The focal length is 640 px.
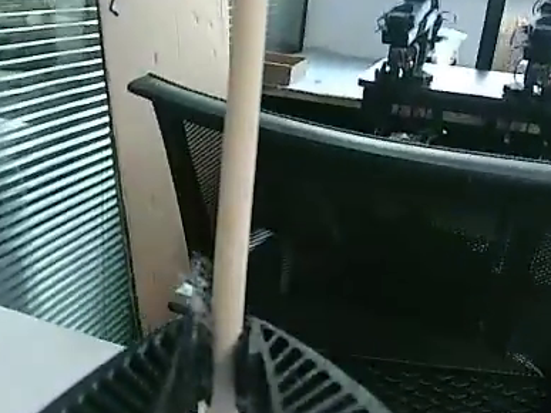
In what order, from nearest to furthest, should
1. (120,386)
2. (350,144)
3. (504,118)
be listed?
(120,386) < (350,144) < (504,118)

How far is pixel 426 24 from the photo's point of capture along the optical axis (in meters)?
1.005

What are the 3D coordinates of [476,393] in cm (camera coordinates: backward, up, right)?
(-62.9, -18.3, 19.5)

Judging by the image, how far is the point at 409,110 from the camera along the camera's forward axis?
3.504ft

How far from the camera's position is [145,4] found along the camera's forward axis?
1.014m

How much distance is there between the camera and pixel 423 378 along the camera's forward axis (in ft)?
2.103

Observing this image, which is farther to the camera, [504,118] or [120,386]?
[504,118]

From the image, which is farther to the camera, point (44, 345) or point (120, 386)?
point (44, 345)

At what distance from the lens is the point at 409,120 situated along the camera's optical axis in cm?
108.0

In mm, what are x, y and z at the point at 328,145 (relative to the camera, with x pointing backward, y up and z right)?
(-494, 46, 40)

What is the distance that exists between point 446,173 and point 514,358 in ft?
0.790

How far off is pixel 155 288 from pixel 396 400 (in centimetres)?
62.1

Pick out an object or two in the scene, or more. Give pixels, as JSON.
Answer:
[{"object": "black mesh chair", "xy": [453, 271]}]

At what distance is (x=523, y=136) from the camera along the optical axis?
102.9cm

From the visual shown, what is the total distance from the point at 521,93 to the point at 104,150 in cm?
72.4

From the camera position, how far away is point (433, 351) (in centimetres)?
63.5

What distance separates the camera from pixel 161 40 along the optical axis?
41.44 inches

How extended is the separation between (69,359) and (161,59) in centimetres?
64.6
